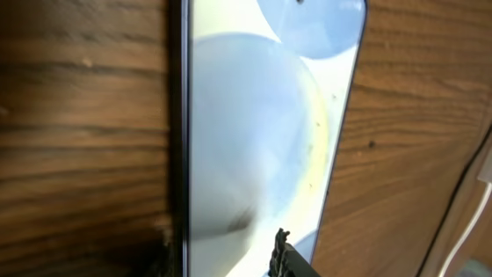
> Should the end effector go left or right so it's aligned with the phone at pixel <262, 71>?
Right.
